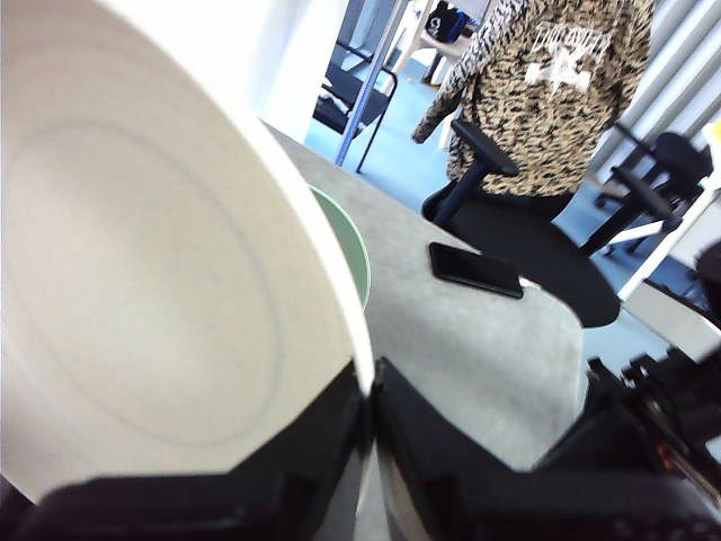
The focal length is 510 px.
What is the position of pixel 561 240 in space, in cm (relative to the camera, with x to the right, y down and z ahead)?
(62.3, -9.9, 166.1)

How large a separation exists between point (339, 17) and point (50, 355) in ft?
4.530

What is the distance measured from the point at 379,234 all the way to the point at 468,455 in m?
0.738

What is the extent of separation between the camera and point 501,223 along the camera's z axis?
1.598 meters

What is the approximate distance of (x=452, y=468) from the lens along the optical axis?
3.09 inches

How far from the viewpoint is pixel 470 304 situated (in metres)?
0.783

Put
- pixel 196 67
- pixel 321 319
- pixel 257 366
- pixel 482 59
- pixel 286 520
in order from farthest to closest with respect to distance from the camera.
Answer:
1. pixel 482 59
2. pixel 257 366
3. pixel 321 319
4. pixel 196 67
5. pixel 286 520

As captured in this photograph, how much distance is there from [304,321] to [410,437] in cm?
5.5

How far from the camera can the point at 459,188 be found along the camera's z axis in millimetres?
1415

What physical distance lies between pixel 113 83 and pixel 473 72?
59.60 inches

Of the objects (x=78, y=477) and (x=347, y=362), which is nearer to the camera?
(x=347, y=362)

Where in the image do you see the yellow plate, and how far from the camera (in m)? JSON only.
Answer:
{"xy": [148, 303], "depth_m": 0.158}

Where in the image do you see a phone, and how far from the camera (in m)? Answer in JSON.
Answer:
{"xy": [477, 271], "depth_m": 0.832}

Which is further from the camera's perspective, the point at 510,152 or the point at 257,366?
the point at 510,152

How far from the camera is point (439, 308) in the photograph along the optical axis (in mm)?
752

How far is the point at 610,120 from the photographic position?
1685 millimetres

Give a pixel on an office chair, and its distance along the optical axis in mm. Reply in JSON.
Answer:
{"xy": [530, 244], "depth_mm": 1571}

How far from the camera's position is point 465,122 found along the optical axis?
1415mm

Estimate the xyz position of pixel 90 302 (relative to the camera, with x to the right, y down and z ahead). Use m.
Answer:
(-0.088, 0.010, 0.163)

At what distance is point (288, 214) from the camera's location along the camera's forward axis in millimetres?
103
